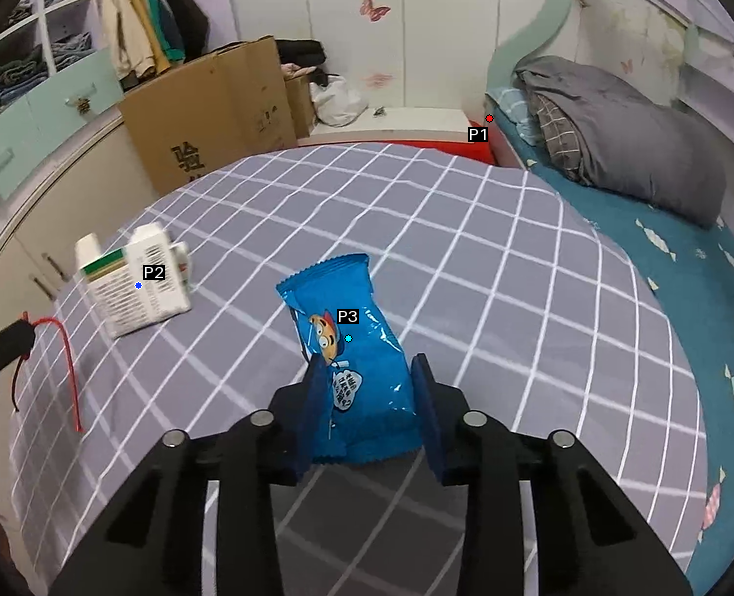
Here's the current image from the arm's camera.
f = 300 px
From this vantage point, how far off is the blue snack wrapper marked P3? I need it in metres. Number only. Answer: 0.125
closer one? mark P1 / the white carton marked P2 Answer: white carton marked P2
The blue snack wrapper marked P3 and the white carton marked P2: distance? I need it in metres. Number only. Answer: 0.139
